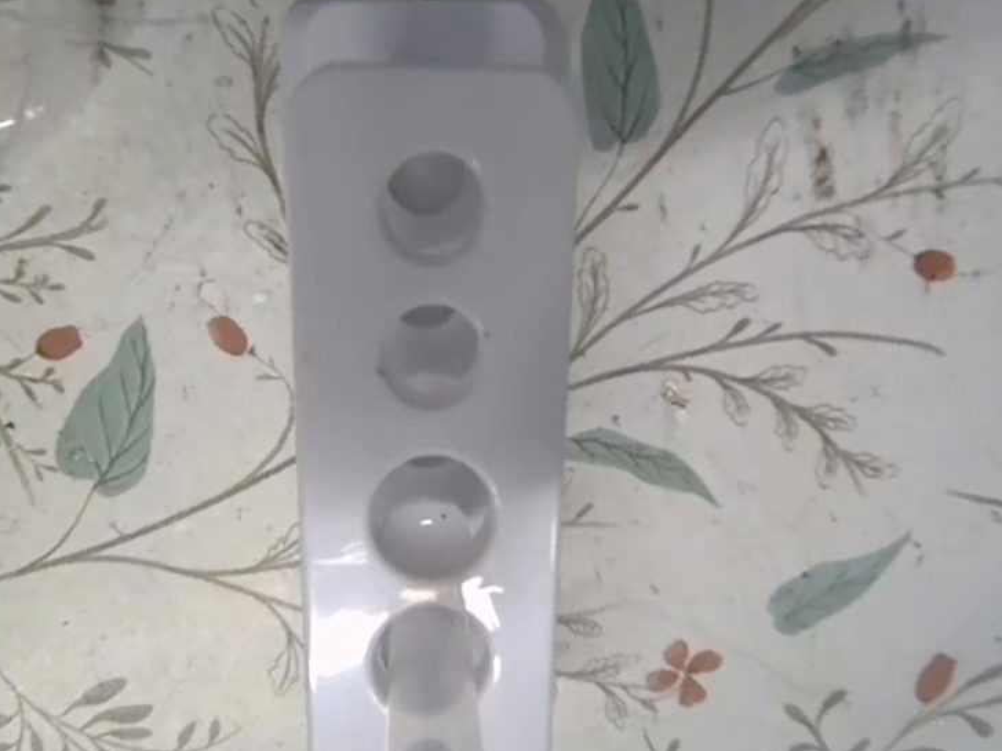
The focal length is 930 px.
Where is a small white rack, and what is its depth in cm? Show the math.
Location: (434, 350)
Endpoints: (298, 425), (564, 425)
Apparent span = 564 - 298 = 266 px
Physical span ≈ 3.6 cm
Depth = focal length * physical span / apparent span = 930 * 3.6 / 266 = 12.6 cm
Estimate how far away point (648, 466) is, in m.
0.182
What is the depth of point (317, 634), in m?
0.134
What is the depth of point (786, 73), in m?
0.163
